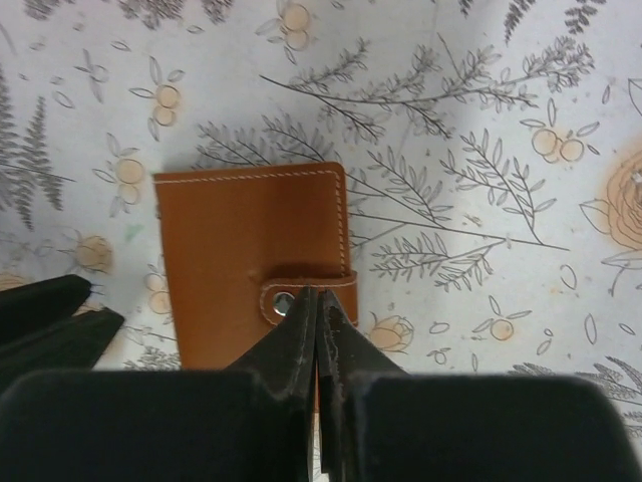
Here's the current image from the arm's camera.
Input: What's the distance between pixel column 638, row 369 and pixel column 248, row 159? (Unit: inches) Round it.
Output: 7
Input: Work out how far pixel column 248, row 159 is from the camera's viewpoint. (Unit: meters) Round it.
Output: 0.18
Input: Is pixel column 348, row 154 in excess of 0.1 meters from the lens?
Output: Yes.
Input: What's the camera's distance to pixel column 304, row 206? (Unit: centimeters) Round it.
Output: 16
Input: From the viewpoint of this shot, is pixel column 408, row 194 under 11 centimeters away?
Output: No.
